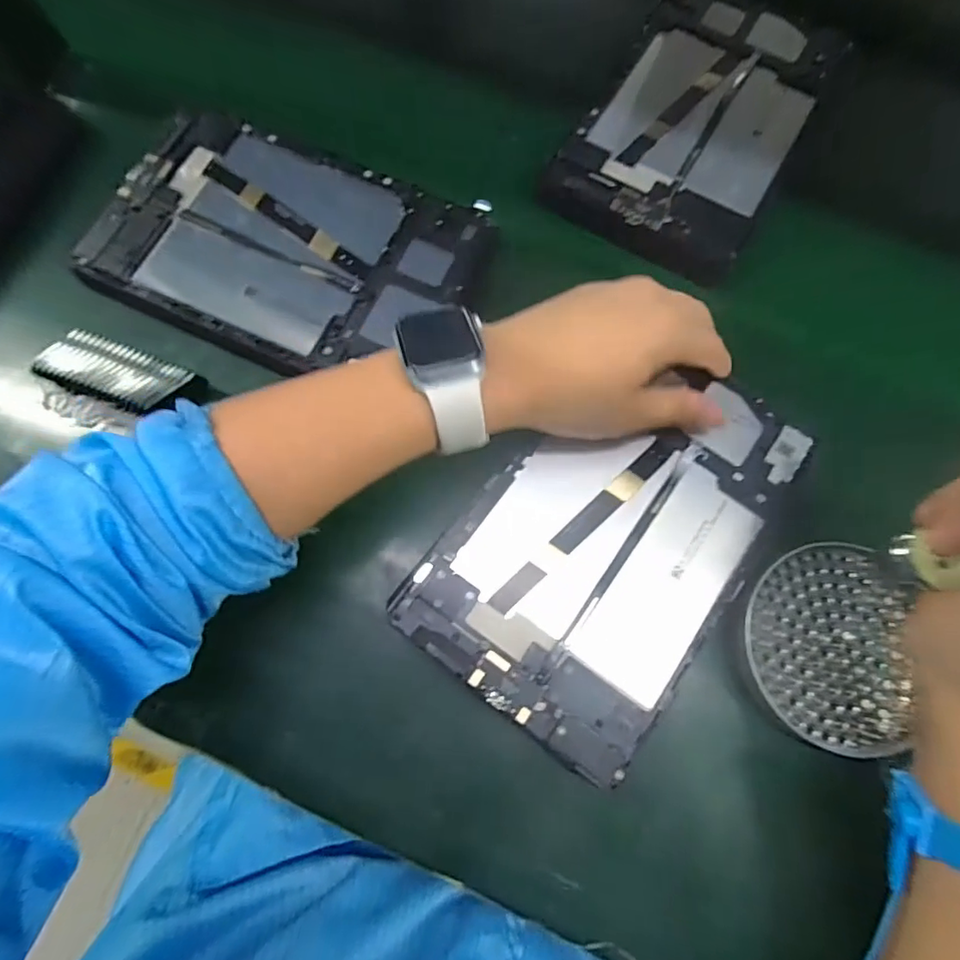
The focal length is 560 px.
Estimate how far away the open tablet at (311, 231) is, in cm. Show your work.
Opposite edges: (125, 175), (472, 304)
Physical size ≈ 24.6 cm
Size in the image = √((472 - 125)² + (304 - 175)²) = 370 px
Depth = focal length · physical size / size in the image = 560 · 24.6 / 370 = 37.2 cm
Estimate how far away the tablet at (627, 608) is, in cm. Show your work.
Opposite edges: (727, 386), (497, 711)
Physical size ≈ 23.3 cm
Size in the image = √((727 - 497)² + (711 - 386)²) = 398 px
Depth = focal length · physical size / size in the image = 560 · 23.3 / 398 = 32.8 cm
